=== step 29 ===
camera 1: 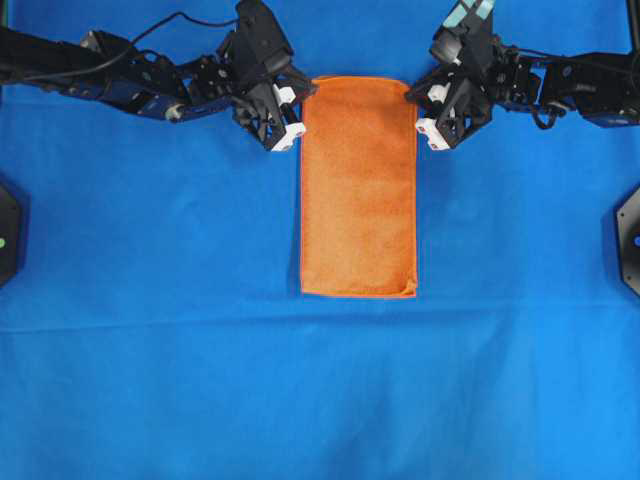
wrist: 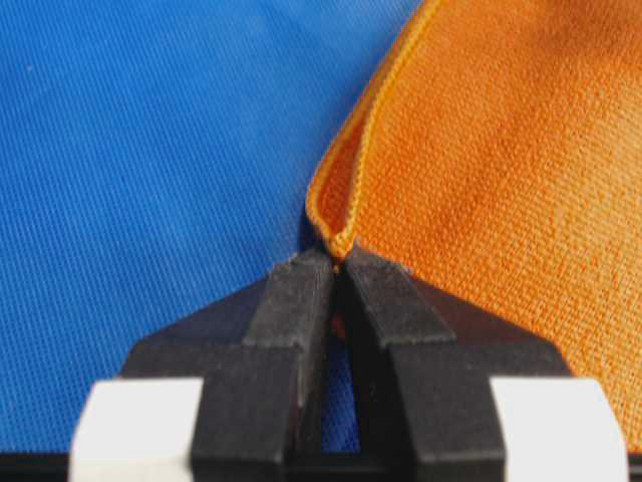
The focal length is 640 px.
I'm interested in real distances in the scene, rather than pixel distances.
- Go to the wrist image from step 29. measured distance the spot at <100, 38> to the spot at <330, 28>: 6.5 cm
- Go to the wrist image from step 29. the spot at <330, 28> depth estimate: 18.1 cm
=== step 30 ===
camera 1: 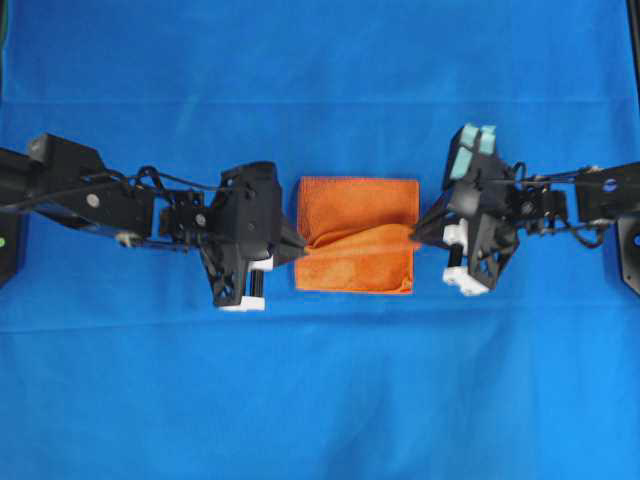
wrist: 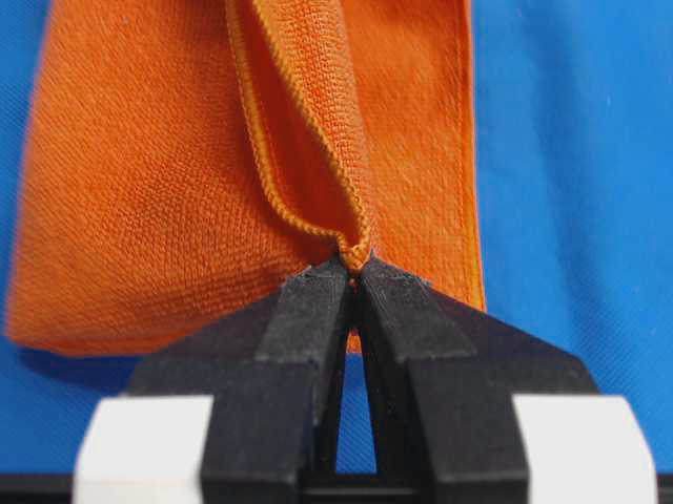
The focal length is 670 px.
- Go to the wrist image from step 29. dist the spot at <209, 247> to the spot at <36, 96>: 6.6 cm
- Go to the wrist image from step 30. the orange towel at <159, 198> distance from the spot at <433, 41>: 10.8 cm
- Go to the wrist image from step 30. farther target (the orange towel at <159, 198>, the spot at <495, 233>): the spot at <495, 233>
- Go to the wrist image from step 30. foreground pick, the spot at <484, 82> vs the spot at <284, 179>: the spot at <284, 179>
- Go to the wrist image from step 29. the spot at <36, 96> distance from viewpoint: 17.2 cm
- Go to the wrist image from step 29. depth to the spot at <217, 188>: 16.2 cm
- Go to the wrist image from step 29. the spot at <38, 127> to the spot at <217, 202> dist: 5.3 cm
